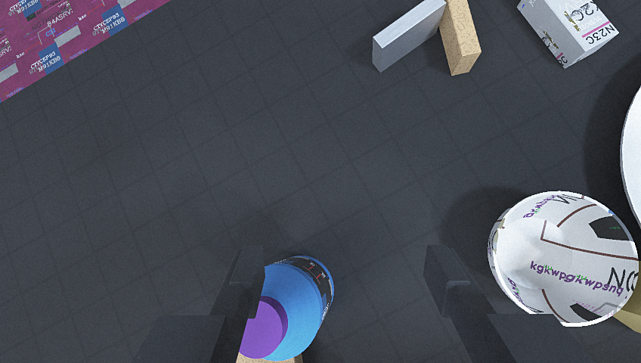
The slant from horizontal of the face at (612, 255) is 75°.
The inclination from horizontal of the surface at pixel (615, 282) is 79°.
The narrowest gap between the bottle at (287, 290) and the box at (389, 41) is 7 inches.
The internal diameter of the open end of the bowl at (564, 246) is 3 inches.
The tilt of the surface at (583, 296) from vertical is 23°.
